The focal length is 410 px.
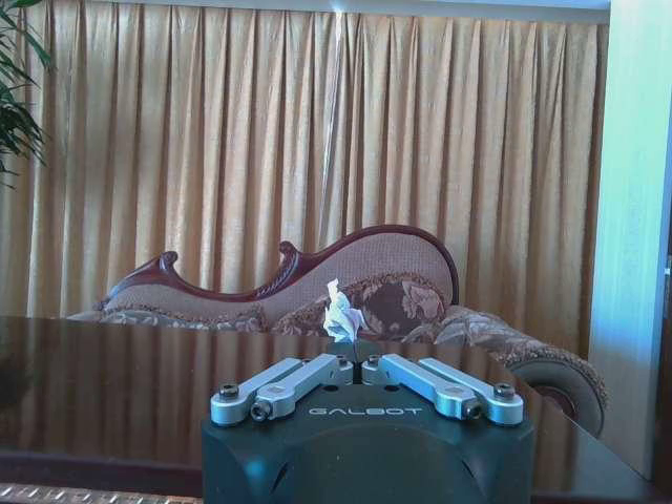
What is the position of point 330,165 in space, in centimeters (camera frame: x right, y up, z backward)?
(-0.6, 53.1, -242.6)

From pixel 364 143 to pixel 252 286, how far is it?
108.9cm

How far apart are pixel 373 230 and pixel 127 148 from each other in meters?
1.613

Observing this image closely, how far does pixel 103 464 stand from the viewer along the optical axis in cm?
33.1

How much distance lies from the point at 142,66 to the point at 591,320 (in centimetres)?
286.6

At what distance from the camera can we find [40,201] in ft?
8.091

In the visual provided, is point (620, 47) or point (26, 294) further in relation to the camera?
point (26, 294)

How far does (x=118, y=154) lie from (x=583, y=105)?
2796 millimetres

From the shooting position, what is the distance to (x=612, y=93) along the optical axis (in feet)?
6.412

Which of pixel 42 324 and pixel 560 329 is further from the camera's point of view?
pixel 560 329

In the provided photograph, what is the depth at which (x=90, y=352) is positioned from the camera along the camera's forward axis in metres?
0.597

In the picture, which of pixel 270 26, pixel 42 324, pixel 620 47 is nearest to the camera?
pixel 42 324

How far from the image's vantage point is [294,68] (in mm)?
2426

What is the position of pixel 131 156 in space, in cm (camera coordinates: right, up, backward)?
(-120.5, 59.4, -246.7)

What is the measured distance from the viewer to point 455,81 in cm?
244.4

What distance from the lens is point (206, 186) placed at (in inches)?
96.81

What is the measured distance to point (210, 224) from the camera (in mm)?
2456

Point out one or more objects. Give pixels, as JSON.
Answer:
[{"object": "white crumpled scrap", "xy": [341, 316]}]
